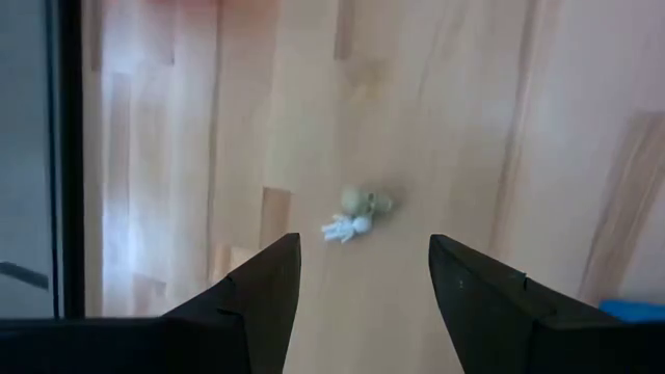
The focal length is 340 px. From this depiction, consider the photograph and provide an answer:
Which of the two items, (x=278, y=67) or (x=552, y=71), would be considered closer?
(x=552, y=71)

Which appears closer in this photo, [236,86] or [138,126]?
[236,86]

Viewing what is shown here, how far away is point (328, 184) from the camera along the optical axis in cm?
24.1

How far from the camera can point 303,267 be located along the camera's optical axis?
255 mm

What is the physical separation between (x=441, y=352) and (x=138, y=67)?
322 millimetres

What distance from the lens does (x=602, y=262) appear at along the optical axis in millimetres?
199

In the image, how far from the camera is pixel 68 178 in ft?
0.97

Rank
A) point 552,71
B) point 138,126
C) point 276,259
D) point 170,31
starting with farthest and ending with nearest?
1. point 138,126
2. point 170,31
3. point 552,71
4. point 276,259

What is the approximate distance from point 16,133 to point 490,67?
0.39 metres

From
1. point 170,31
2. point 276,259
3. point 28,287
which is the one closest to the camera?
point 276,259

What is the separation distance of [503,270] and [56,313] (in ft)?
1.31

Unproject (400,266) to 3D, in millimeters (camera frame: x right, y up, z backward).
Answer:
(45, -53, -234)

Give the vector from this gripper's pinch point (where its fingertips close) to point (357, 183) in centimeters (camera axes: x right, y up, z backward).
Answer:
(0.5, 2.4, -12.5)

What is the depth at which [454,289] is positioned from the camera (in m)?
0.09

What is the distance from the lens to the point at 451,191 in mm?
218

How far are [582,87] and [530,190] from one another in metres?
0.06

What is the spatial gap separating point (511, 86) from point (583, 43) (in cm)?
4.2

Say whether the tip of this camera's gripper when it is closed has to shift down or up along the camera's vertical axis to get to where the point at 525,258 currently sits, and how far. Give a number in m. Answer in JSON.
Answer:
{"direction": "down", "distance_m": 0.024}

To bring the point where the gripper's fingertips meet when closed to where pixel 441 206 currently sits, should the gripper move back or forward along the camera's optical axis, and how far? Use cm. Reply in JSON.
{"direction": "forward", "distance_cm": 11.1}

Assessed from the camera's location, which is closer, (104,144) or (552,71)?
(552,71)

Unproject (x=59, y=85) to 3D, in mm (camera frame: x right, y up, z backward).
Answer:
(-232, 88, -280)

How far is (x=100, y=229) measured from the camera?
12.18 inches

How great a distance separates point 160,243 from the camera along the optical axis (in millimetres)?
291

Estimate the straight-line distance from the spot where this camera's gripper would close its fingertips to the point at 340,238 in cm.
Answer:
12.7

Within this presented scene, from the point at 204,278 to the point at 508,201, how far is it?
0.24 metres

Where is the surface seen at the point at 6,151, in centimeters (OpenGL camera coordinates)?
(-29.8, 3.5, -30.2)

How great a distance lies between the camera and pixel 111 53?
0.922 feet
